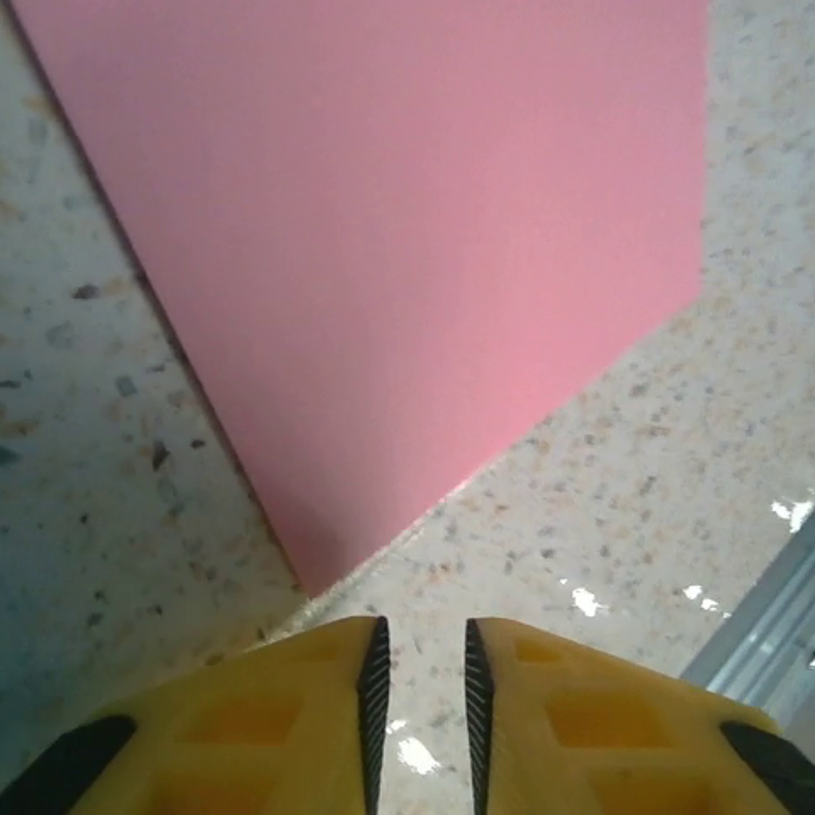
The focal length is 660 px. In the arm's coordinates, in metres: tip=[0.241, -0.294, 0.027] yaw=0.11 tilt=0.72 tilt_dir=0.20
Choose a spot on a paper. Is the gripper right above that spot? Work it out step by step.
Paper: pixel (418, 255)
Spot straight below the gripper: (367, 598)
Gap right in the image ≈ 0.010 m
Gap up in the image ≈ 0.052 m
Image right, in the arm's axes = (cos(yaw), sin(yaw)) = (cos(0.11), sin(0.11)) = (0.994, 0.110)
Image up, in the arm's axes = (-sin(yaw), cos(yaw)) = (-0.110, 0.994)
Move = gap right · image right + gap up · image up = 0.010 · (0.994, 0.110) + 0.052 · (-0.110, 0.994) = (0.004, 0.053) m
New position = tip + move = (0.241, -0.294) + (0.004, 0.053) = (0.245, -0.241) m
Length of the move = √(0.004² + 0.053²) = 0.053 m
Lined up (within 0.02 m)? 0.053 ≥ 0.02, so no
